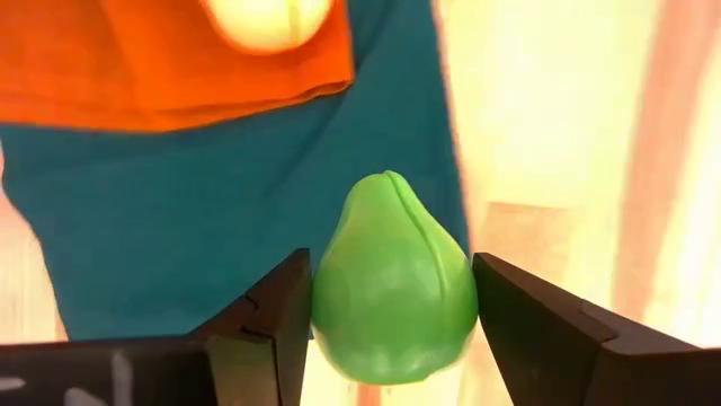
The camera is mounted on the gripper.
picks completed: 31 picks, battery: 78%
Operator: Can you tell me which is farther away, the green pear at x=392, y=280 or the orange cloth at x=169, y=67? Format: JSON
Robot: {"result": "orange cloth"}
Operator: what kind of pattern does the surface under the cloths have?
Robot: light and darker wood-look planks
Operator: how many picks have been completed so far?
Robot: 31 picks
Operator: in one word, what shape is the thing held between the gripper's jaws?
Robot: pear
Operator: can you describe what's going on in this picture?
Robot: a dark gripper is holding a shiny green pear-shaped object over a wood-look surface. a teal cloth lies underneath, with an orange cloth on top of it. a pale yellow rounded object is partly visible on the orange cloth at the top edge.
